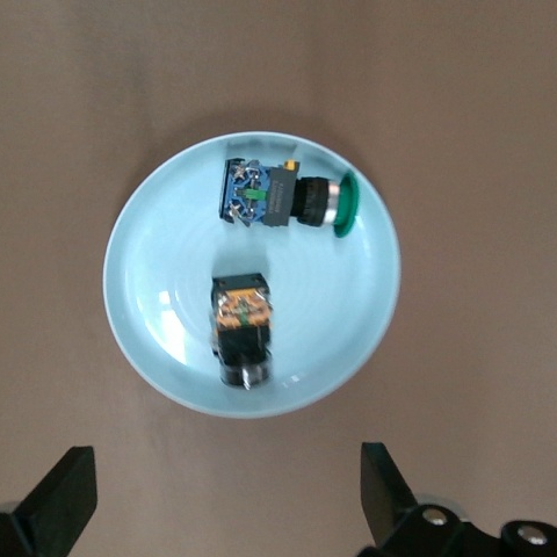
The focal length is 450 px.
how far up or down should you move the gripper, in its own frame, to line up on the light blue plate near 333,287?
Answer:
Up by 4.7 centimetres
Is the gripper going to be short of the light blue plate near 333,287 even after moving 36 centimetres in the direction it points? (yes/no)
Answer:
No
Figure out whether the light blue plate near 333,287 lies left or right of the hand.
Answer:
Right
